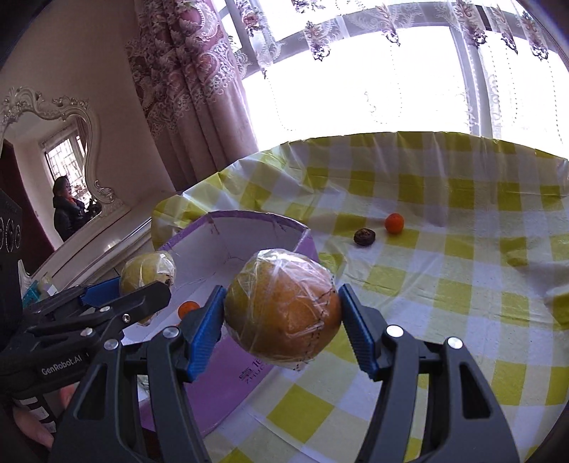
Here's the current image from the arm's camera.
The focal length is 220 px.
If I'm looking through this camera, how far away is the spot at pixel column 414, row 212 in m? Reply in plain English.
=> From where the picture was taken, the spot at pixel column 414, row 212 is about 0.386 m away.
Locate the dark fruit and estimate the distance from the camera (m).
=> column 363, row 237, 0.382 m
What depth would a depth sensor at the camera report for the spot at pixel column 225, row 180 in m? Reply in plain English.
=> Seen from the camera, the spot at pixel column 225, row 180 lies at a depth of 0.456 m.
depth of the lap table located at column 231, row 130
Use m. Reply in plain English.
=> I'd need a view that shows the lap table, and this one doesn't.
